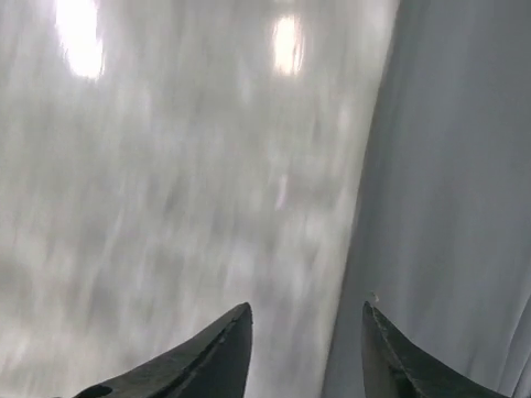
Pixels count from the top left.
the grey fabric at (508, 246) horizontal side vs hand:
right
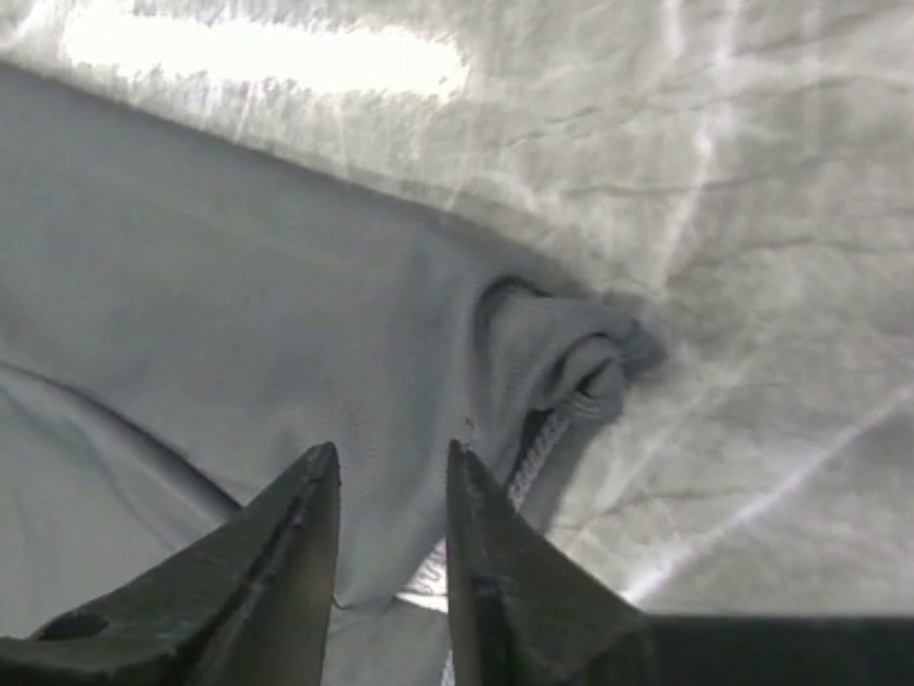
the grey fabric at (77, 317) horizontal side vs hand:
left
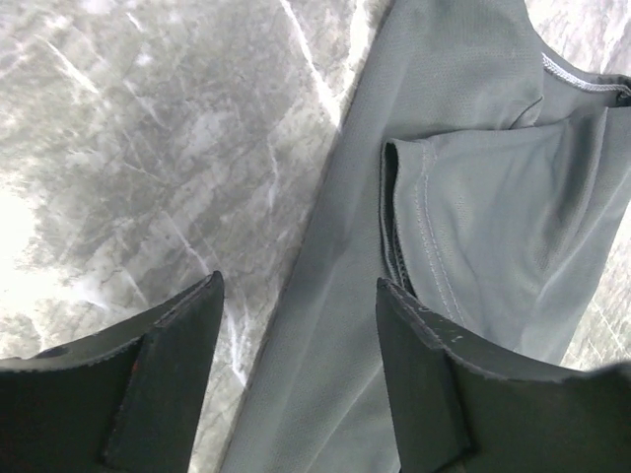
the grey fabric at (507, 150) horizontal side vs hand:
right
